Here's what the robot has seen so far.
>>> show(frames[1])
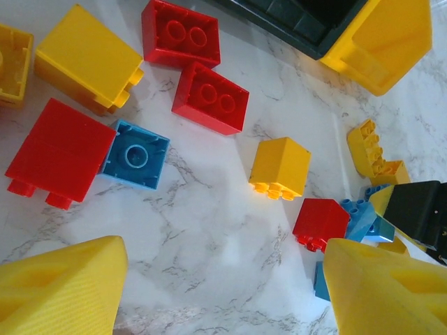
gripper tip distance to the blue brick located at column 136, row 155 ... 9 centimetres
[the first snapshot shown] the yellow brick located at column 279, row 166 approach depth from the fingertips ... 11 centimetres
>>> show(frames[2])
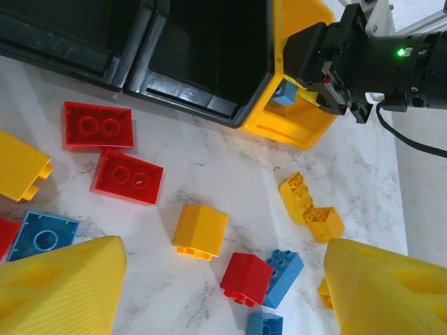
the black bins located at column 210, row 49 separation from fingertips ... 27 centimetres
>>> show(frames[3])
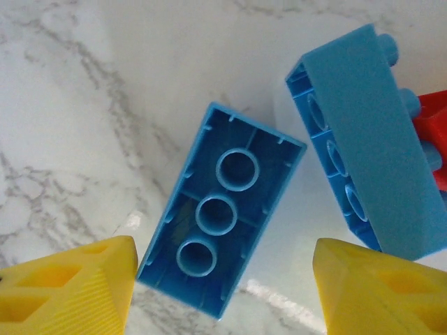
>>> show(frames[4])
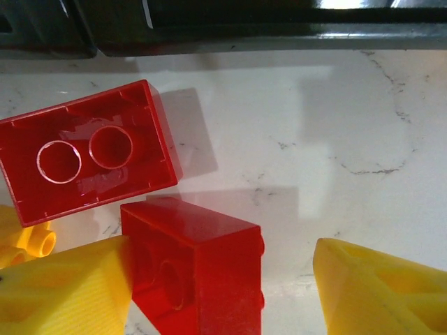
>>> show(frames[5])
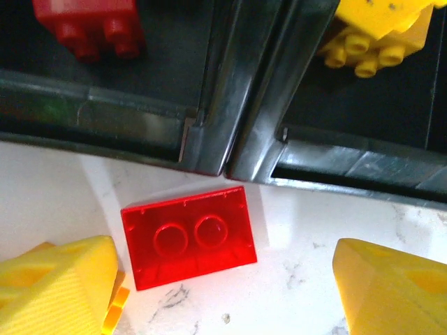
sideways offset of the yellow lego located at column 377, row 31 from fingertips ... 5 centimetres to the right
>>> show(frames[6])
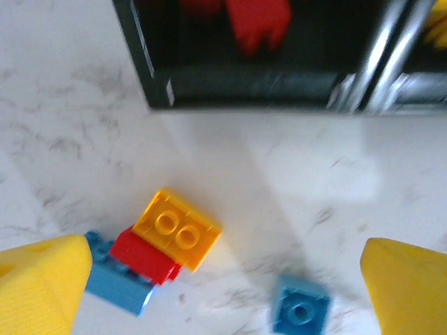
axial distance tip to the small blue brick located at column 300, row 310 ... 4 centimetres
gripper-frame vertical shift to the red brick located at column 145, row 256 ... 6 centimetres down
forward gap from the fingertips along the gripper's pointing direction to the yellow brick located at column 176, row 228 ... 6 centimetres
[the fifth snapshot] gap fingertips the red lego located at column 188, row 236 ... 2 centimetres
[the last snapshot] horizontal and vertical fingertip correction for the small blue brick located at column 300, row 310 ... 5 centimetres to the right and 9 centimetres down
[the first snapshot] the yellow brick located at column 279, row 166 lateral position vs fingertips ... 4 centimetres to the right
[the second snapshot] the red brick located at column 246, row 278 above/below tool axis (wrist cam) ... 14 centimetres down
